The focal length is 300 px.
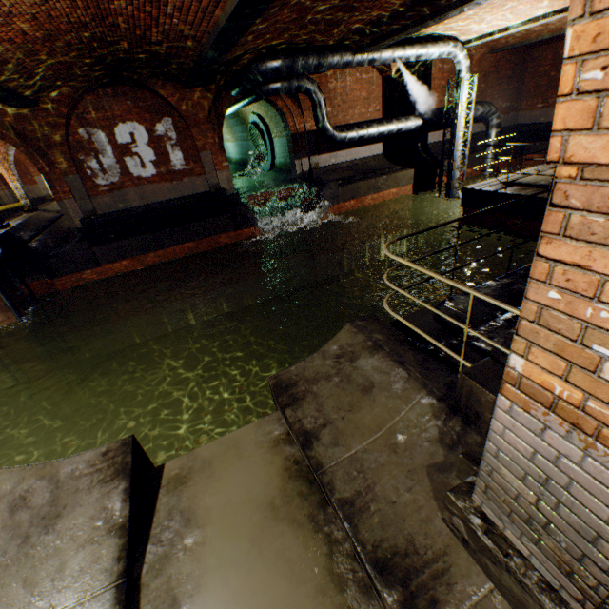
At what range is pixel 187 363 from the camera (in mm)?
12484

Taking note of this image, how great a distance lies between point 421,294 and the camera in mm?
14453

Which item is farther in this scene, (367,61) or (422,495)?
(367,61)

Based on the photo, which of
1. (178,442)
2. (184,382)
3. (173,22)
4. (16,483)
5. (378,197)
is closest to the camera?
(16,483)

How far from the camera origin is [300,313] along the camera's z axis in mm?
14297

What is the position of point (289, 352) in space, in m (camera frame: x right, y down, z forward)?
(-0.60, 1.96, 12.42)

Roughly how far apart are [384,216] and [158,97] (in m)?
11.0

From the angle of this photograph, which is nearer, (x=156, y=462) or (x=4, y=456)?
(x=156, y=462)

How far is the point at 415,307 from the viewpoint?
1335cm

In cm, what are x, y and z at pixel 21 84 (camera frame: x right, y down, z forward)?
(-704, -548, 757)

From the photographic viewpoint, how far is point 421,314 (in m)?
4.58

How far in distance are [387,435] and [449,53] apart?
14088 mm

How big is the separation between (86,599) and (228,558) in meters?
1.03

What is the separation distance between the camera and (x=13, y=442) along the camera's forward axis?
10.2 metres

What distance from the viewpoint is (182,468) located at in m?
3.46

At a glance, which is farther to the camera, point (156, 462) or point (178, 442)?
point (178, 442)

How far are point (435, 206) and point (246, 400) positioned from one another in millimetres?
13954

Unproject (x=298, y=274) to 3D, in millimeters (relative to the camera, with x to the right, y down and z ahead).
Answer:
(-305, -1480, 15039)

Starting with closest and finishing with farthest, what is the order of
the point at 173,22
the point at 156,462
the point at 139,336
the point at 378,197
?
the point at 173,22 → the point at 156,462 → the point at 139,336 → the point at 378,197

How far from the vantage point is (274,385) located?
12.7 ft

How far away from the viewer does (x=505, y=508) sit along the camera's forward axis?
179cm

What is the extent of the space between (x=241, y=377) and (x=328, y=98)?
13123 mm

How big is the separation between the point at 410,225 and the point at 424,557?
16.3 metres
